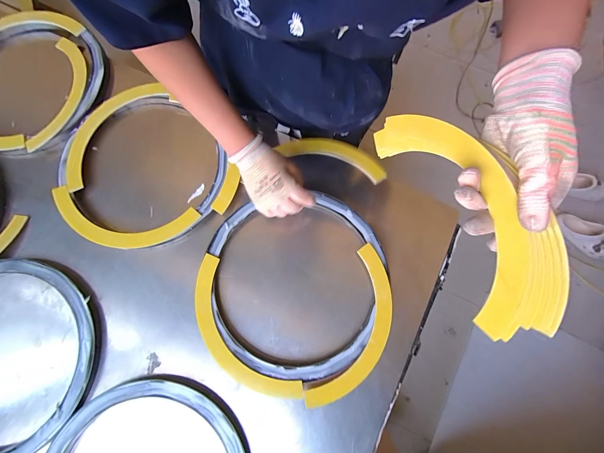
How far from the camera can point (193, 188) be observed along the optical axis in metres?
0.531

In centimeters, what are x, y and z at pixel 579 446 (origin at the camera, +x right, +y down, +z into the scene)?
(107.6, 85.3, 103.1)

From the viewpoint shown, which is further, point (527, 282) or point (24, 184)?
point (24, 184)

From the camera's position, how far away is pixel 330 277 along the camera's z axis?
1.639 feet

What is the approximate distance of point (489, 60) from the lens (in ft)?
4.598

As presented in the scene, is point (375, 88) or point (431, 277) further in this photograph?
point (431, 277)

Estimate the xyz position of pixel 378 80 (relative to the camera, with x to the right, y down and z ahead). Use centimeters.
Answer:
(11.6, -22.4, 40.7)

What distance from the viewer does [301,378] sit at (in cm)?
44.9

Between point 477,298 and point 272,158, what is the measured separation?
46.23 inches

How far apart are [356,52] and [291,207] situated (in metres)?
0.229

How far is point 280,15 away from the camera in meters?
0.257

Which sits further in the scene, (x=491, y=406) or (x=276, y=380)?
(x=491, y=406)

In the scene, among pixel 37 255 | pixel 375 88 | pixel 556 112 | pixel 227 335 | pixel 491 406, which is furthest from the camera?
pixel 491 406

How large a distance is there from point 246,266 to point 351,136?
34.6 cm

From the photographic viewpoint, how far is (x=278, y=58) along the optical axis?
0.351m

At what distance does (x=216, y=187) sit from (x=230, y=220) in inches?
2.93

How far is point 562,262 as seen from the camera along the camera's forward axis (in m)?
0.242

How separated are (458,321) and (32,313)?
1397 millimetres

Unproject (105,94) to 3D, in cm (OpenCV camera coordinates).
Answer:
(-42.3, -28.3, 57.2)

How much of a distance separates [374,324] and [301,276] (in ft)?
0.500

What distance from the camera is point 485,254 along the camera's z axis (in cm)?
118.7

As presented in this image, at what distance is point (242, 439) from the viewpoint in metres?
0.438

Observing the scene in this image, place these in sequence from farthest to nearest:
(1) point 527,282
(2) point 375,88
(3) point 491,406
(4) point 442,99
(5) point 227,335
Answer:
(4) point 442,99, (3) point 491,406, (5) point 227,335, (2) point 375,88, (1) point 527,282
